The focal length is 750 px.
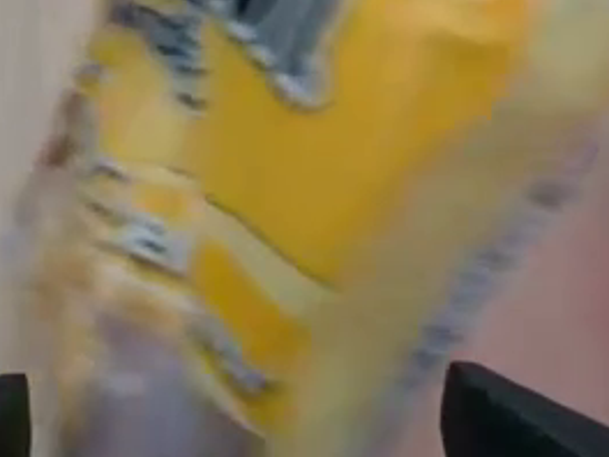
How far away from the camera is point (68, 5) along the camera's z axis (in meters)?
0.276

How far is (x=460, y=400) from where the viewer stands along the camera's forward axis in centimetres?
10.5

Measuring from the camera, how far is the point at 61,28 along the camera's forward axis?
0.268 metres

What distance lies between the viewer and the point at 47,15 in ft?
0.901

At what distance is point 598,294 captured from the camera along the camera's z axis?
0.183 metres

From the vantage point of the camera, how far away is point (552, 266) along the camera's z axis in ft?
0.620

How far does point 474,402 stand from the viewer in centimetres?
10.1

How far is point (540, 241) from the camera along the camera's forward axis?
7.63 inches

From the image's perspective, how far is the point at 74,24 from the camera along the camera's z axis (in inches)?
10.58
